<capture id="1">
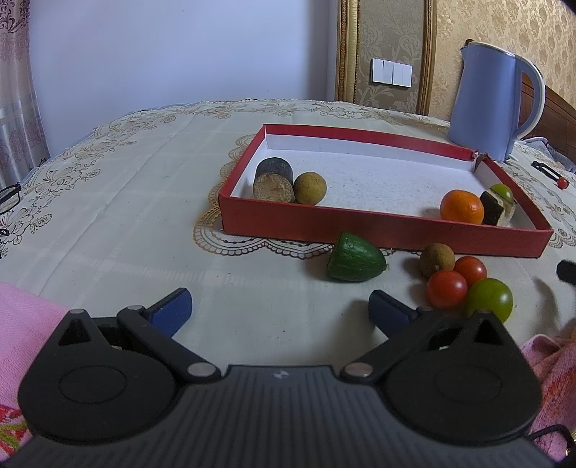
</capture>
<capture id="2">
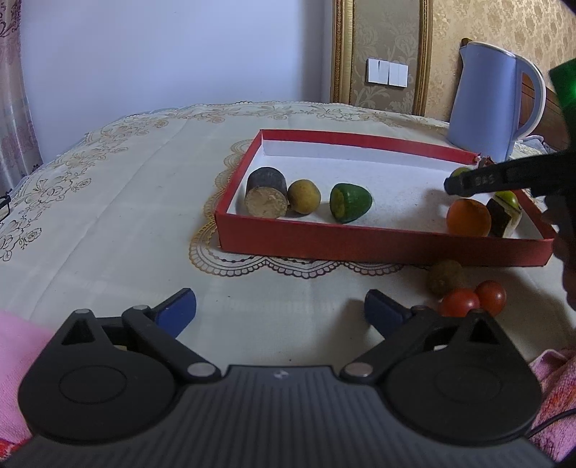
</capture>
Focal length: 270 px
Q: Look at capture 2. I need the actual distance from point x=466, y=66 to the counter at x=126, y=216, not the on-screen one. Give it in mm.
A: I'd say 607 millimetres.
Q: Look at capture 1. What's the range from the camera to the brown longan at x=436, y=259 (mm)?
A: Its depth is about 156 millimetres.
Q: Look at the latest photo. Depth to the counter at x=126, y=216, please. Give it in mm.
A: Looks like 227 millimetres.
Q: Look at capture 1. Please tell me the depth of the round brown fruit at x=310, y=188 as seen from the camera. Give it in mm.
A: I'd estimate 220 millimetres.
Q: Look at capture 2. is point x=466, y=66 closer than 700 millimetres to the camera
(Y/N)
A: Y
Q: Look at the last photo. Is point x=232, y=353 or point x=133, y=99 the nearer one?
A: Point x=232, y=353 sits closer.
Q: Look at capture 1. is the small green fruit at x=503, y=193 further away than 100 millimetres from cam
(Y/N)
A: Y
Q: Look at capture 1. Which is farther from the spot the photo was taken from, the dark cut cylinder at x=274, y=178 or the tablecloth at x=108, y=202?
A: I'd go with the tablecloth.
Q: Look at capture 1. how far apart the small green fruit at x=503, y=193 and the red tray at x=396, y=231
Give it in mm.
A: Roughly 172 millimetres.
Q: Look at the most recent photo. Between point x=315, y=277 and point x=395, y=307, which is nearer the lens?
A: That's point x=395, y=307.
